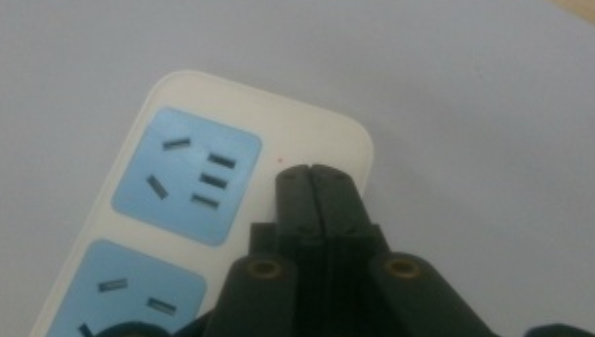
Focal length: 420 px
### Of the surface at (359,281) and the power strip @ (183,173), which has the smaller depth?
Looking at the surface at (359,281) and the power strip @ (183,173), the camera sits closer to the surface at (359,281).

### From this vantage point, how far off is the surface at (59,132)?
Measured from the camera, the surface at (59,132) is 148 millimeters away.

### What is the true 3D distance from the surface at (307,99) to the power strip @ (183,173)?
The segment joining the surface at (307,99) and the power strip @ (183,173) has a length of 61 millimeters.

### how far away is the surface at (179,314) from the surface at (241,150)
The direct distance between the surface at (241,150) and the surface at (179,314) works out to 48 millimeters.

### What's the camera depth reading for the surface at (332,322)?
The surface at (332,322) lies at roughly 80 millimeters from the camera.

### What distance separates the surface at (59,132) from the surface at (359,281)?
The surface at (359,281) lies at a distance from the surface at (59,132) of about 126 millimeters.

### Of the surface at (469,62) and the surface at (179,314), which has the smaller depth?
From the camera's viewpoint, the closer of the surface at (469,62) and the surface at (179,314) is the surface at (179,314).

